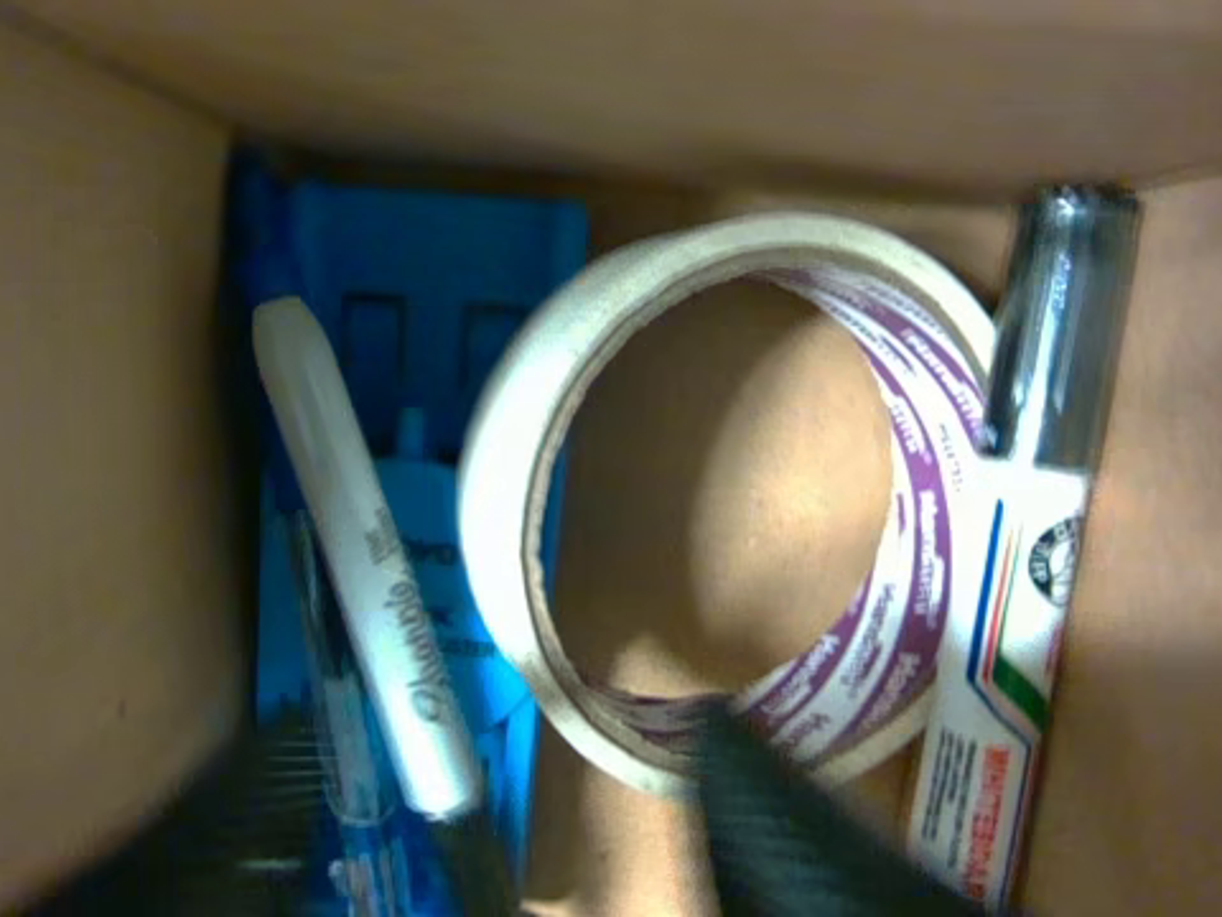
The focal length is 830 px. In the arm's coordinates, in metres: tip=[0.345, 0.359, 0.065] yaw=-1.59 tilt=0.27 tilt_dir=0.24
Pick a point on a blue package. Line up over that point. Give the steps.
Blue package: pixel (421, 268)
Spot straight below the gripper: (508, 664)
Gap right in the picture ≈ -0.018 m
Gap up in the picture ≈ 0.059 m
Picture right, in the arm's axes = (cos(yaw), sin(yaw)) = (cos(-1.59), sin(-1.59)) = (-0.019, -1.000)
Picture up, in the arm's axes = (-sin(yaw), cos(yaw)) = (1.000, -0.019)
Move = gap right × picture right + gap up × picture up = -0.018 × (-0.019, -1.000) + 0.059 × (1.000, -0.019) = (0.059, 0.017) m
Target = tip + move = (0.345, 0.359) + (0.059, 0.017) = (0.404, 0.376) m
Distance to move = √(0.059² + 0.017²) = 0.061 m
Already lined up (within 0.02 m)? 0.061 ≥ 0.02, so no
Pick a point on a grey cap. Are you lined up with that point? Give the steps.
Grey cap: pixel (1060, 317)
Spot straight below the gripper: (508, 664)
Gap right in the picture ≈ 0.076 m
Gap up in the picture ≈ 0.051 m
Picture right, in the arm's axes = (cos(yaw), sin(yaw)) = (cos(-1.59), sin(-1.59)) = (-0.019, -1.000)
Picture up, in the arm's axes = (-sin(yaw), cos(yaw)) = (1.000, -0.019)
Move = gap right × picture right + gap up × picture up = 0.076 × (-0.019, -1.000) + 0.051 × (1.000, -0.019) = (0.050, -0.077) m
Target = tip + move = (0.345, 0.359) + (0.050, -0.077) = (0.395, 0.282) m
Distance to move = √(0.050² + (-0.077)²) = 0.092 m
Lined up (within 0.02 m)? 0.092 ≥ 0.02, so no
